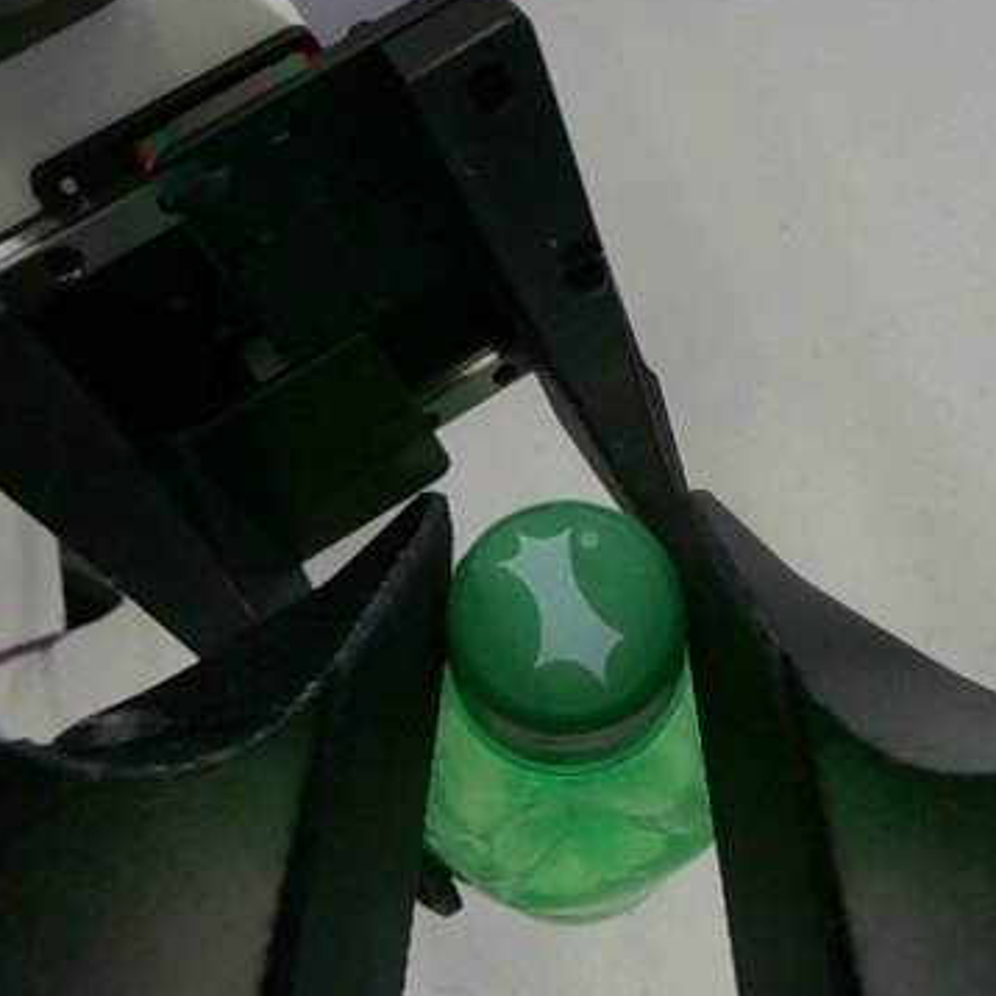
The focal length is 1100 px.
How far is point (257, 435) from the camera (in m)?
0.203
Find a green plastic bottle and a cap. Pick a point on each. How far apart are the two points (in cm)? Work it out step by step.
Green plastic bottle: at (571, 802), depth ~ 14.8 cm
Cap: at (566, 593), depth ~ 13.0 cm
Gap in the image plane ~ 3.2 cm
Depth gap = 14.8 - 13.0 = 1.8 cm
Total distance = sqrt(gap in the image plane**2 + depth gap**2) = sqrt(3.2**2 + 1.8**2) = 3.7 cm
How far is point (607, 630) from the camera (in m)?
0.128
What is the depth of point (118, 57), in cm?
16.0
